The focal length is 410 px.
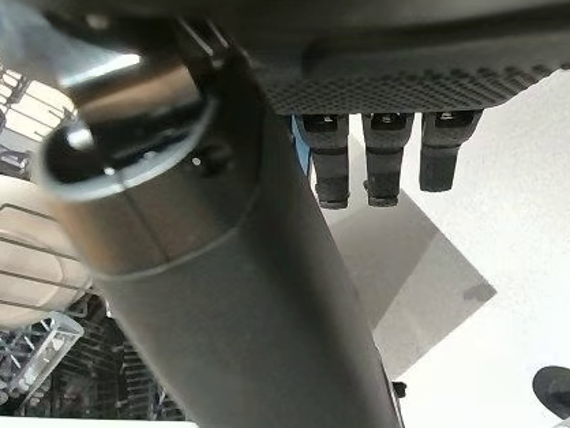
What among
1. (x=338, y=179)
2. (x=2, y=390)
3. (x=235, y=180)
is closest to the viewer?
(x=235, y=180)

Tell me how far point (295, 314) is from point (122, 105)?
0.114ft

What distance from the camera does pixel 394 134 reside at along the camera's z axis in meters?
0.146

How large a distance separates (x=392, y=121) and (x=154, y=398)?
62.5 cm

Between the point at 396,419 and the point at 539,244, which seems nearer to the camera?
the point at 396,419

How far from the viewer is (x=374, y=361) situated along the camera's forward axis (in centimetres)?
7.7

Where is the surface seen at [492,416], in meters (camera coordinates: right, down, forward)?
(0.336, 0.328, 0.602)

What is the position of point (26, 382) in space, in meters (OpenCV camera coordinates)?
(-0.308, 0.205, 0.525)

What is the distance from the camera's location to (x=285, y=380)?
0.063 meters

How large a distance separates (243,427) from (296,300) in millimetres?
25

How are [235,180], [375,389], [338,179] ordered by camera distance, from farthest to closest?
[338,179] > [375,389] > [235,180]

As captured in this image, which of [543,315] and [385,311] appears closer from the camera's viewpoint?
[543,315]

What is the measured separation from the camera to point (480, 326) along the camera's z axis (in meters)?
0.675

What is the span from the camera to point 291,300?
0.060 metres

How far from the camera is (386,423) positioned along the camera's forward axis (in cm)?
7.8

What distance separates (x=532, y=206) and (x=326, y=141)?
685 millimetres

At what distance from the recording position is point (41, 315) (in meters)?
0.492

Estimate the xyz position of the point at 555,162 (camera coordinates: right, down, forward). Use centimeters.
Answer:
(46.7, -9.0, 67.9)

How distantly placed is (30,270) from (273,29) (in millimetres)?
488

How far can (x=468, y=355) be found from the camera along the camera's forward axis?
2.199 feet

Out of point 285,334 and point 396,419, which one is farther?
point 396,419

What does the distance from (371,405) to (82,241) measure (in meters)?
0.055

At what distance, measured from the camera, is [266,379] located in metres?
0.062
